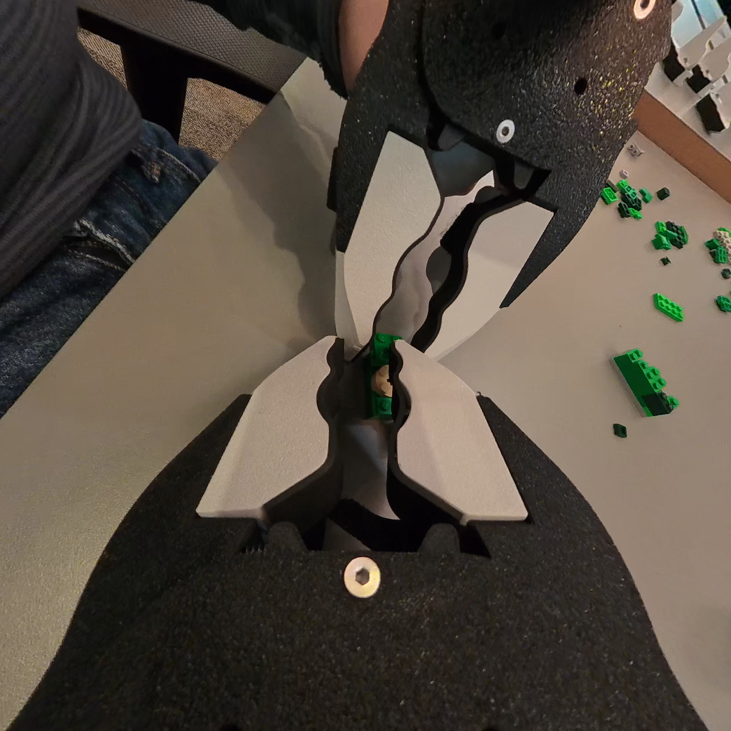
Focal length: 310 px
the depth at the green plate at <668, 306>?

0.282 metres

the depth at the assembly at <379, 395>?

0.147 metres

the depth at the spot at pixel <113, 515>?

0.108 metres

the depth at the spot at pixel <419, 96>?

0.093 metres

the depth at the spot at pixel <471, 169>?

0.122 metres

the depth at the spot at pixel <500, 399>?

0.186 metres

